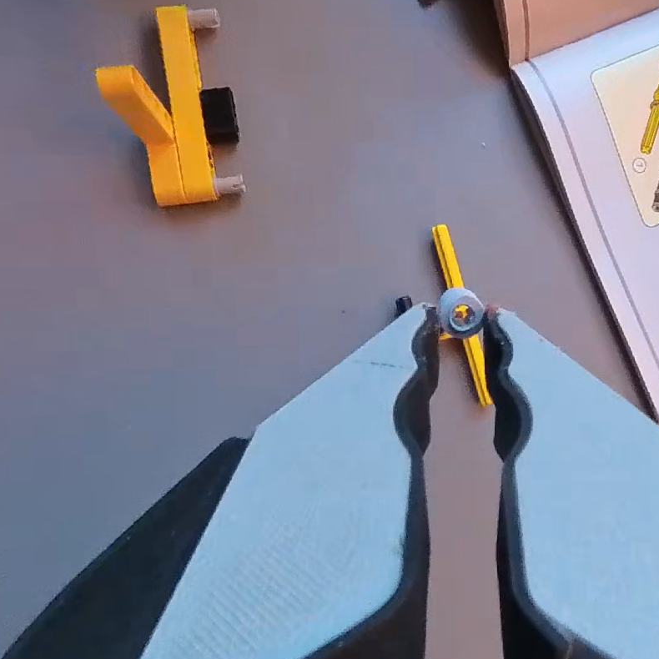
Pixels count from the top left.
Please tell me the depth of pixel [328, 190] as seen from the camera.
Answer:
20.9 centimeters.
Tell me the distance between pixel [646, 286] and pixel [583, 629].
Answer:
15.8 centimeters.
Pixel [545, 394] or pixel [646, 286]: which one is farther away from the camera?
Answer:
Pixel [646, 286].
Work out how far pixel [407, 448] is from the camera's viewpoint.
Answer:
9.4 centimeters.
What is the depth value of pixel [640, 247]?
Answer:
19.7 centimeters.
Has pixel [583, 629] got more than 3.4 centimeters of space between it and the camera? Yes or no?
Answer:
Yes.
Between pixel [640, 247] and pixel [407, 448], how far is it?
Answer:
14.1 centimeters.
